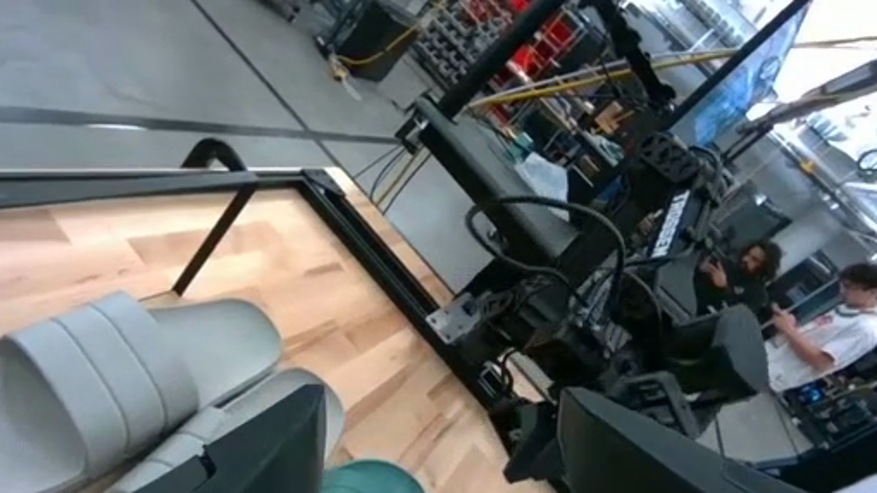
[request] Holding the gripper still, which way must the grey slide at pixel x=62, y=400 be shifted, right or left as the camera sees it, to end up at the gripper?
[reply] right
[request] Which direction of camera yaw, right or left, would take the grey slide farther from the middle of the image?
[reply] right
